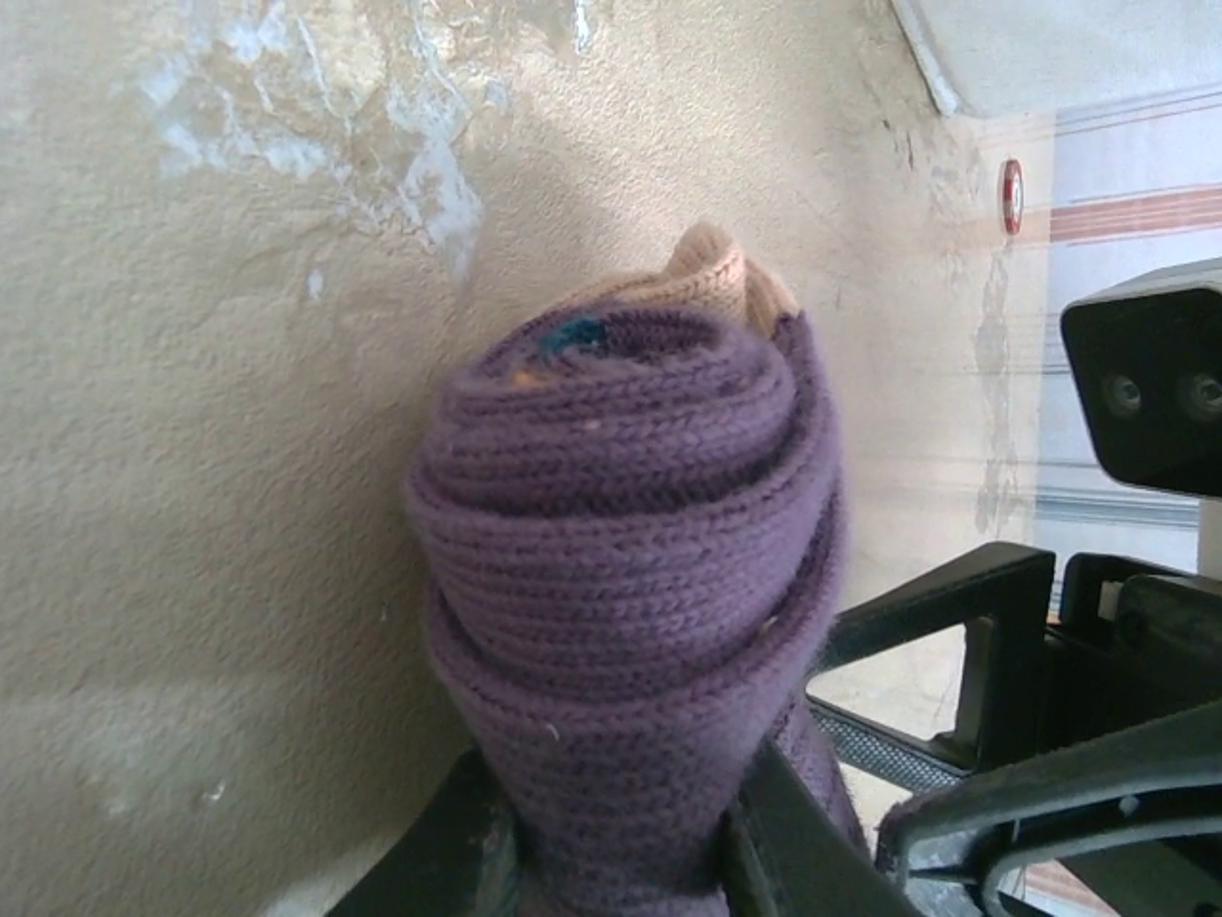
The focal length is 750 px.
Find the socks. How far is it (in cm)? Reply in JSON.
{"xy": [631, 575], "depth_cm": 5.9}
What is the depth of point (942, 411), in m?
0.310
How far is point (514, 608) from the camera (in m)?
0.062
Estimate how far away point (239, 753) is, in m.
0.077
